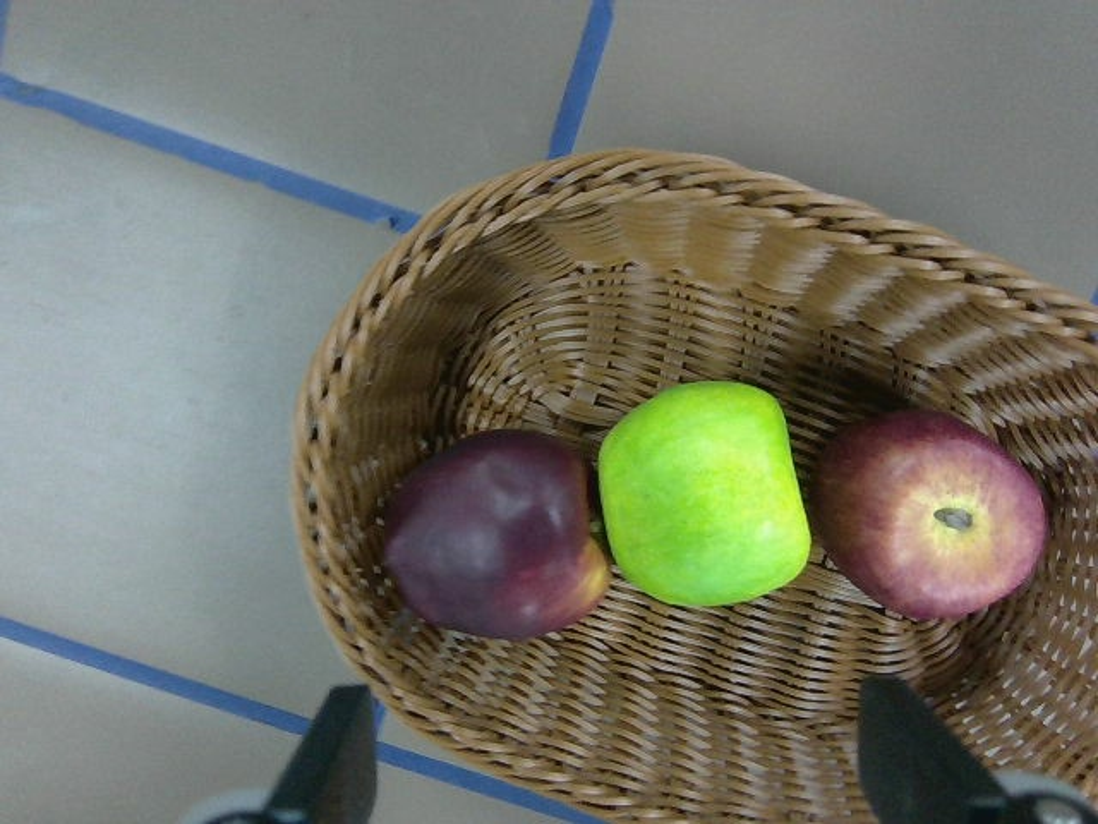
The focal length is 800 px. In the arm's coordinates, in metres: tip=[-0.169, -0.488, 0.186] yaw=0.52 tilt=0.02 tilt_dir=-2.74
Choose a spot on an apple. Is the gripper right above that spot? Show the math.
Apple: pixel (929, 514)
Spot straight below the gripper: (594, 537)
Gap right in the image: about 0.114 m
Gap up in the image: about 0.007 m
Image right, in the arm's axes = (cos(yaw), sin(yaw)) = (cos(0.52), sin(0.52)) = (0.868, 0.497)
Image up, in the arm's axes = (-sin(yaw), cos(yaw)) = (-0.497, 0.868)
Move = gap right * image right + gap up * image up = 0.114 * (0.868, 0.497) + 0.007 * (-0.497, 0.868) = (0.095, 0.063) m
Target = tip + move = (-0.169, -0.488) + (0.095, 0.063) = (-0.074, -0.425) m
Distance to move = sqrt(0.095^2 + 0.063^2) = 0.114 m
Lined up (within 0.02 m)? 0.114 >= 0.02, so no
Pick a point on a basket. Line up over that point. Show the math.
Basket: pixel (570, 287)
Spot straight below the gripper: (594, 537)
Gap right in the image: about -0.007 m
Gap up in the image: about 0.090 m
Image right, in the arm's axes = (cos(yaw), sin(yaw)) = (cos(0.52), sin(0.52)) = (0.868, 0.497)
Image up, in the arm's axes = (-sin(yaw), cos(yaw)) = (-0.497, 0.868)
Move = gap right * image right + gap up * image up = -0.007 * (0.868, 0.497) + 0.090 * (-0.497, 0.868) = (-0.051, 0.075) m
Target = tip + move = (-0.169, -0.488) + (-0.051, 0.075) = (-0.220, -0.413) m
Distance to move = sqrt((-0.051)^2 + 0.075^2) = 0.091 m
Lined up already (within 0.02 m)? 0.091 >= 0.02, so no
